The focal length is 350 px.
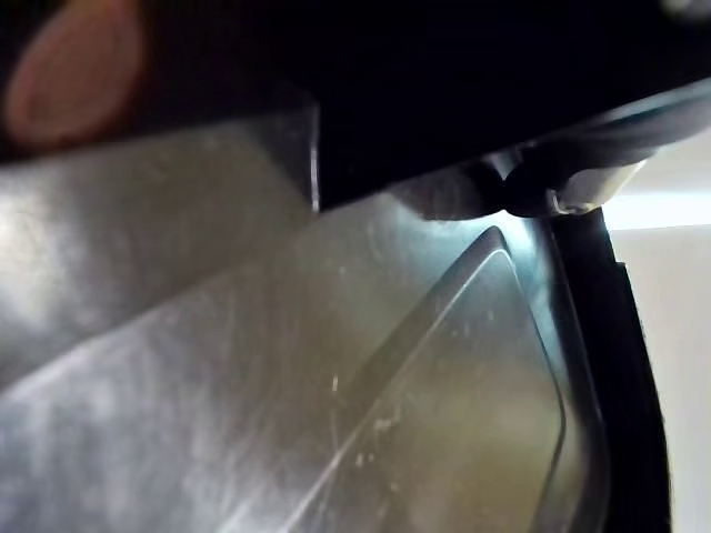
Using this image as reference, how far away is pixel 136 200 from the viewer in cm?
7.3

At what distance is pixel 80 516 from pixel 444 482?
0.110 metres

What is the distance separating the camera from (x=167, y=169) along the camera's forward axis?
0.258ft

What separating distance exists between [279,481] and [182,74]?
0.327 feet

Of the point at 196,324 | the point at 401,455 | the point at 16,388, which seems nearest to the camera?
the point at 16,388

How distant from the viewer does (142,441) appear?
0.061 meters

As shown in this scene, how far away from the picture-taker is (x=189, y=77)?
0.271 ft

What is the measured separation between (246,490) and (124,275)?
2.14 inches

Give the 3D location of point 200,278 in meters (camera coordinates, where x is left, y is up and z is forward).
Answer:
(0.037, 0.002, 0.079)

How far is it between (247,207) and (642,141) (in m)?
0.091

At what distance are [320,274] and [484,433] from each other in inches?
4.00

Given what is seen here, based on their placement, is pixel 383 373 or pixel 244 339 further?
pixel 383 373

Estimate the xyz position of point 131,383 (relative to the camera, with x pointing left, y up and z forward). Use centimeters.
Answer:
(4.1, -1.7, 6.2)

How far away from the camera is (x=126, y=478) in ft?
0.203

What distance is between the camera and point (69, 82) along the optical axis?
0.207 ft

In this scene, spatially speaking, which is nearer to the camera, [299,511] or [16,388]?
[16,388]

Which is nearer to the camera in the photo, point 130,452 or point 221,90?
point 130,452

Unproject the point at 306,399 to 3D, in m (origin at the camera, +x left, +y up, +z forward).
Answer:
(0.015, -0.030, 0.092)

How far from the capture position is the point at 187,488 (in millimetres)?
72

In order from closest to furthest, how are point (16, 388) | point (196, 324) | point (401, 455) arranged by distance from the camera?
1. point (16, 388)
2. point (196, 324)
3. point (401, 455)

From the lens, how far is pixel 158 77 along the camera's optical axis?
0.078 m

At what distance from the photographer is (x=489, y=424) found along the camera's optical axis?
0.151m

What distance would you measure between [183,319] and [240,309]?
1.2cm
